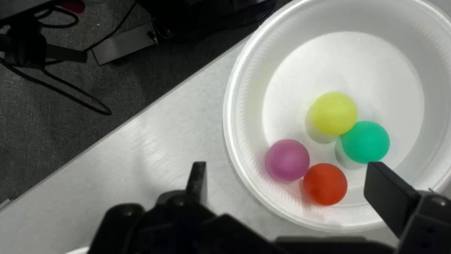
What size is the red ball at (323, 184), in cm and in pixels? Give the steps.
Physical span ≈ 3.8 cm
Endpoints: (302, 184), (346, 184)
Span in pixels = 346 − 302 = 44 px
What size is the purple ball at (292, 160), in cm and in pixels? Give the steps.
Physical span ≈ 4.0 cm
Endpoints: (265, 160), (309, 160)
Span in pixels = 309 − 265 = 44 px
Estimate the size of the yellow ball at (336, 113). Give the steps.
Physical span ≈ 3.8 cm
Endpoints: (312, 115), (357, 112)
Span in pixels = √((357 − 312)² + (115 − 112)²) = 45 px
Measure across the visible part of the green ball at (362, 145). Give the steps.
Physical span ≈ 3.8 cm
Endpoints: (349, 157), (383, 128)
Span in pixels = √((383 − 349)² + (157 − 128)²) = 45 px
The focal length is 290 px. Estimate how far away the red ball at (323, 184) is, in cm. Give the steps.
Distance = focal length × physical span ÷ span in pixels = 290 × 3.8 ÷ 44 = 25.0 cm
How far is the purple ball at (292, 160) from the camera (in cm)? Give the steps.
Distance = focal length × physical span ÷ span in pixels = 290 × 4.0 ÷ 44 = 26.4 cm
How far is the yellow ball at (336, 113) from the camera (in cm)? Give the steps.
Distance = focal length × physical span ÷ span in pixels = 290 × 3.8 ÷ 45 = 24.5 cm
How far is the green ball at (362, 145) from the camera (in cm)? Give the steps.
Distance = focal length × physical span ÷ span in pixels = 290 × 3.8 ÷ 45 = 24.5 cm
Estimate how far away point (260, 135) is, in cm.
29.2
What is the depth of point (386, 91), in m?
0.282
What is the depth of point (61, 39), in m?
1.042
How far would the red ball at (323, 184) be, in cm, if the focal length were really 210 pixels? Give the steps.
Distance = focal length × physical span ÷ span in pixels = 210 × 3.8 ÷ 44 = 18.1 cm
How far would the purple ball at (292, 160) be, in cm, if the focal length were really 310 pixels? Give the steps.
Distance = focal length × physical span ÷ span in pixels = 310 × 4.0 ÷ 44 = 28.2 cm
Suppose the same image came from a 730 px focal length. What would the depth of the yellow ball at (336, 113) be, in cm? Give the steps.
Distance = focal length × physical span ÷ span in pixels = 730 × 3.8 ÷ 45 = 61.6 cm
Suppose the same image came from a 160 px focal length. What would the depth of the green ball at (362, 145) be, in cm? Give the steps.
Distance = focal length × physical span ÷ span in pixels = 160 × 3.8 ÷ 45 = 13.5 cm
